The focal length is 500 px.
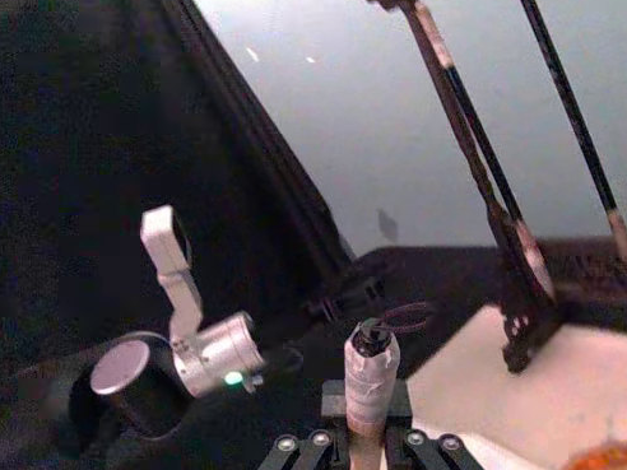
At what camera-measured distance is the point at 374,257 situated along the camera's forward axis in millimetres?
968

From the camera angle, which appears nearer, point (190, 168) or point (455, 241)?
point (455, 241)

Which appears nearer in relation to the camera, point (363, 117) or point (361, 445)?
point (361, 445)

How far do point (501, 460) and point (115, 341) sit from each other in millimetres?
367

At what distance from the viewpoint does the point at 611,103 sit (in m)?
0.464

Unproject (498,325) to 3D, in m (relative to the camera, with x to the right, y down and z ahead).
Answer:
(0.198, 0.097, 0.525)

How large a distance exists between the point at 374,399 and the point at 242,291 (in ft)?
3.065

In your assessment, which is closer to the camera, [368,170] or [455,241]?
[455,241]

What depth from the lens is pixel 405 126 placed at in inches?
29.01

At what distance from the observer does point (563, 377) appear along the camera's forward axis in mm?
407

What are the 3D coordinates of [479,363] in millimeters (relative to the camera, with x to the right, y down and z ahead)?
(164, 127, 486)

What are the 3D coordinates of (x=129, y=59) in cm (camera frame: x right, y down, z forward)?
(-35.8, -34.3, 99.5)

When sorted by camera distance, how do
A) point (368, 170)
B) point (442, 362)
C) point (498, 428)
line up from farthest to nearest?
point (368, 170), point (442, 362), point (498, 428)

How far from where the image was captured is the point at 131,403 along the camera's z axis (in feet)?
1.462

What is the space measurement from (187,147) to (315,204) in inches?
11.47

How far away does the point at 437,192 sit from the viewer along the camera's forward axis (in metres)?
0.762

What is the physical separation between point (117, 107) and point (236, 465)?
0.712 meters

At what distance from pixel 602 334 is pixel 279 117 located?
77.7 cm

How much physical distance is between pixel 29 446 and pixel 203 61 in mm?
810

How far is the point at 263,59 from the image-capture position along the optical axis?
965 mm

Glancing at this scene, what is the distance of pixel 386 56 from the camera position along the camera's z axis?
687 mm

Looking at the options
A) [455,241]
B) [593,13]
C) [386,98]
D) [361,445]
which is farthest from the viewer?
[455,241]

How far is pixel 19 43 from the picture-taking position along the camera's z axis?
920mm
